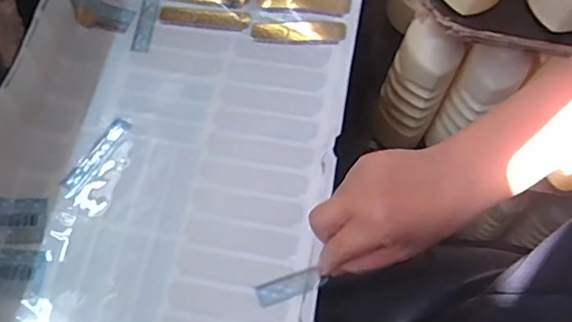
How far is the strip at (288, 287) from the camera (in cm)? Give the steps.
Endpoints: (256, 299), (323, 275)
Actual span ≈ 5.7 cm
Span in pixels = √((323 - 256)² + (299 - 275)²) = 71 px
Focal length ≈ 550 px
Depth = focal length × actual span / span in pixels = 550 × 5.7 / 71 = 44.2 cm
